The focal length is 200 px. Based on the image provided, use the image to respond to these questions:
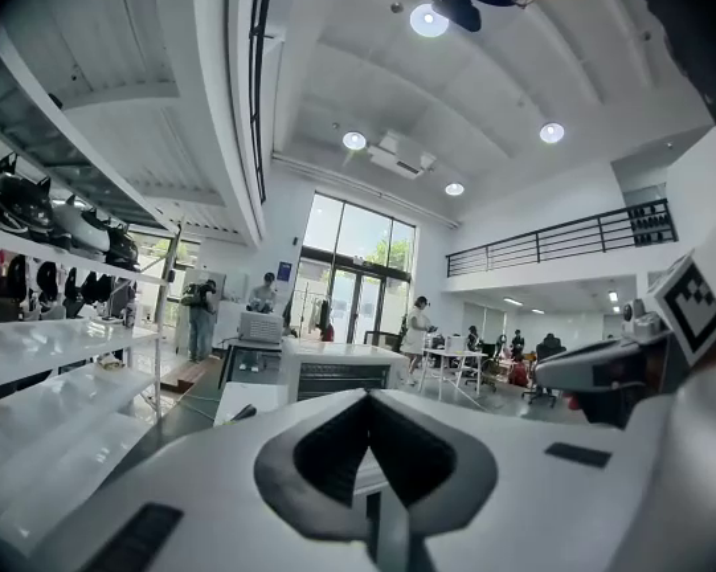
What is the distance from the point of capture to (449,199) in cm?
629.4

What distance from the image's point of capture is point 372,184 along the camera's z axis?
5.36 meters

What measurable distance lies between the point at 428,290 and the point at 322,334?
3.48 metres

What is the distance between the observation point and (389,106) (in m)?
3.63

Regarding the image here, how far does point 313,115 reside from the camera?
409.9 cm

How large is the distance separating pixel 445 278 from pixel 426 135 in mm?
4330

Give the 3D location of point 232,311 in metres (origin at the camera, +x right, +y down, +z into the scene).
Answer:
(-2.737, 0.554, 3.924)

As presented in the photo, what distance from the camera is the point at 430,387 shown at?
350.9cm

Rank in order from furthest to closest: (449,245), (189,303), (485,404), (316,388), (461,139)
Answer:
(449,245) → (461,139) → (189,303) → (485,404) → (316,388)

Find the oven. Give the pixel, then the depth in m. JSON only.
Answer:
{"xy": [342, 375], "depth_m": 0.616}

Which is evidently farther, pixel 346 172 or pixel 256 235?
pixel 346 172

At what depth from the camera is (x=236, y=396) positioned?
0.68 metres

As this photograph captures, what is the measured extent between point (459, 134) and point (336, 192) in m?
3.64

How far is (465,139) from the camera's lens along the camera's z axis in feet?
13.13

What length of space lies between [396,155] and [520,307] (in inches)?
248.23

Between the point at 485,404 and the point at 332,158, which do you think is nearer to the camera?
the point at 485,404

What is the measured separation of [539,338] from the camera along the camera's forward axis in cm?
489.1

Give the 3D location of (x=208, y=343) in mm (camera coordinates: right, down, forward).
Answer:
(-2956, 1124, 3332)
